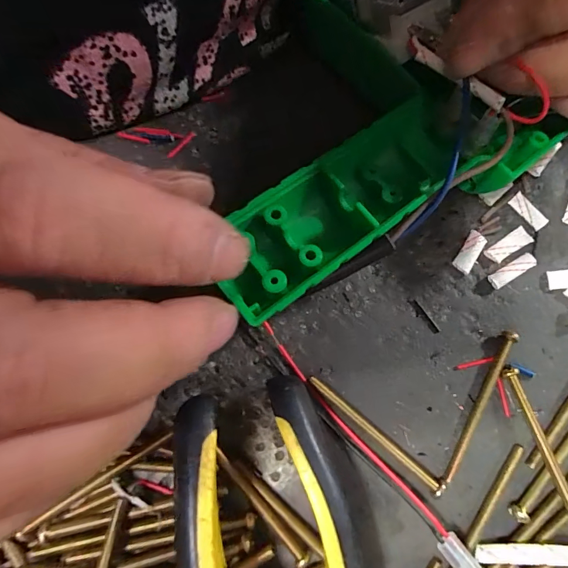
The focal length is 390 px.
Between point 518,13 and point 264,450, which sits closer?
point 518,13

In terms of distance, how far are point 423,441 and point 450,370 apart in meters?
0.027

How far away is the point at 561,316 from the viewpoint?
136 millimetres

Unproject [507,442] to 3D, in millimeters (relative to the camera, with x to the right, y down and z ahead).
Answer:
(78, 56, 126)

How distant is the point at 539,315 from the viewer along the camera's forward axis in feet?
0.453

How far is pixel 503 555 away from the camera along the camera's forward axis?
0.368 ft

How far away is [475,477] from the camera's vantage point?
12.5 cm

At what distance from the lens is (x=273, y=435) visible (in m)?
0.133

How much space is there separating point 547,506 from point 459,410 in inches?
1.54

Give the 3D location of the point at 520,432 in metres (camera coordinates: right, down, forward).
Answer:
(0.083, 0.053, 0.127)

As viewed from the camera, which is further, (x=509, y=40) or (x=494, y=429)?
(x=494, y=429)

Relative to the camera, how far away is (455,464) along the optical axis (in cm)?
12.4

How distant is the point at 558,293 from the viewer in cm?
13.8

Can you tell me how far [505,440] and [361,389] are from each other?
54 mm

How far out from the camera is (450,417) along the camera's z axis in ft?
0.428

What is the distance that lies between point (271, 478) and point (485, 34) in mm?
150

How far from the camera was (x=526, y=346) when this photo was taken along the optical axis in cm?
13.5

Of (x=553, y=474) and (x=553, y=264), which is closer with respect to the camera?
(x=553, y=474)

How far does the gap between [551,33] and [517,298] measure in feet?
0.281

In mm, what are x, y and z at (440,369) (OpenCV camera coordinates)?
(57, 32, 135)

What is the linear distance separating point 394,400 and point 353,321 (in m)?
0.032
